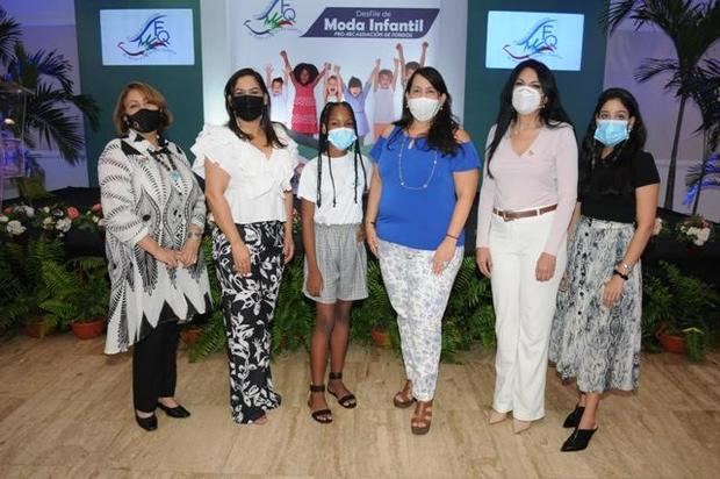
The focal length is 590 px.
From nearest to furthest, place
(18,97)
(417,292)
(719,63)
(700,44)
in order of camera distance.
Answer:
(417,292), (18,97), (700,44), (719,63)

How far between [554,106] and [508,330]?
41.9 inches

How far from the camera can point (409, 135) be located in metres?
2.75

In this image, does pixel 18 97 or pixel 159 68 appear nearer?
pixel 18 97

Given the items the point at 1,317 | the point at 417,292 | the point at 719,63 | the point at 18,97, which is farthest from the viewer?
the point at 719,63

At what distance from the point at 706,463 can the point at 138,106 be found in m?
3.05

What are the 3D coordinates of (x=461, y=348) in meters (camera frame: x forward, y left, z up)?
(4.03, -0.69, -0.74)

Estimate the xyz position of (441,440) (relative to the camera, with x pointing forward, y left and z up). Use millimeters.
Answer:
(2852, -395, -966)

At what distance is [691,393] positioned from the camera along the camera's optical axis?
342 centimetres

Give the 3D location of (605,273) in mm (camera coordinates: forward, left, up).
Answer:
(2660, -1104, -154)

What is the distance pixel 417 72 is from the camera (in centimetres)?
271

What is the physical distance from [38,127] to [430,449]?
601 centimetres

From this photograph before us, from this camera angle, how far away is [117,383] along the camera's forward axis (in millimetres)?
3459

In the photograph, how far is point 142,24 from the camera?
7.65 meters

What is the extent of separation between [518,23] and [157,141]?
19.5 ft

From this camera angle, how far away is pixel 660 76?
26.4 ft

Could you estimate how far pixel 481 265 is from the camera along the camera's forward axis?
288 centimetres

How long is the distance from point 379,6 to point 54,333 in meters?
5.56

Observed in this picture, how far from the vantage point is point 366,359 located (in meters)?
3.84

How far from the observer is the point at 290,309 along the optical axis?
392cm

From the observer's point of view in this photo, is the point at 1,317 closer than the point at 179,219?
No

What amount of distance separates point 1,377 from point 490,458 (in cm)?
287

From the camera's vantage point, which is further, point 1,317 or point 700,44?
point 700,44
